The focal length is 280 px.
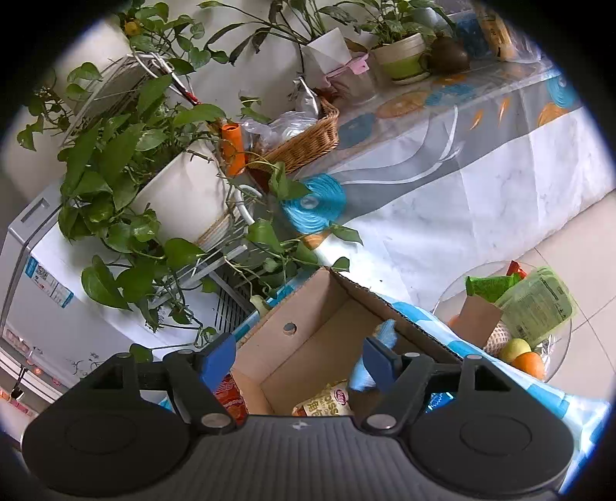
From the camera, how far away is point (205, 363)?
0.094 meters

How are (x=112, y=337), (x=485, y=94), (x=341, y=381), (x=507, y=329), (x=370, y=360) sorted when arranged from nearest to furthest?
(x=370, y=360) < (x=341, y=381) < (x=485, y=94) < (x=507, y=329) < (x=112, y=337)

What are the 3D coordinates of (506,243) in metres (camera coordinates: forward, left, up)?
(0.524, -0.468, 0.046)

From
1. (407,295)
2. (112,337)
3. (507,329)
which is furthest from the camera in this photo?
(407,295)

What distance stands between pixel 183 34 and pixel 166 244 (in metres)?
0.483

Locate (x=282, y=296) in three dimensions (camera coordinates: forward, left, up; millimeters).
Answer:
(487, 28, -55)

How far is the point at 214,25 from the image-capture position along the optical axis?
0.469 m

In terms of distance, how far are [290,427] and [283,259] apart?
0.409 m

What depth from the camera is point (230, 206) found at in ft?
1.470

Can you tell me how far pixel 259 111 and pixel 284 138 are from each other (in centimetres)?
26.5

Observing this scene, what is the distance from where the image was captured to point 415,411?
0.196 ft

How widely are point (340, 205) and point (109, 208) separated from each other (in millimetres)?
356

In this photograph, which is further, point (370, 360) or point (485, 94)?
point (485, 94)

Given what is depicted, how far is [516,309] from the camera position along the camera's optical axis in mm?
392

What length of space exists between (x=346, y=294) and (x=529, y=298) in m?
0.326

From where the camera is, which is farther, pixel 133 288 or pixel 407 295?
pixel 407 295

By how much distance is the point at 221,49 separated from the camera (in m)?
0.512

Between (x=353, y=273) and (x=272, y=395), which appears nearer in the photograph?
(x=272, y=395)

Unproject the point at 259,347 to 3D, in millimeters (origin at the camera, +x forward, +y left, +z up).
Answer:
(375, 54, -113)

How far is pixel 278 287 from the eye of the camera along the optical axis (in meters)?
0.465

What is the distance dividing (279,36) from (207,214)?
46.4 centimetres

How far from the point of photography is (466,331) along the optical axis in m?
0.417

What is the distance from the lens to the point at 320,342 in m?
0.384
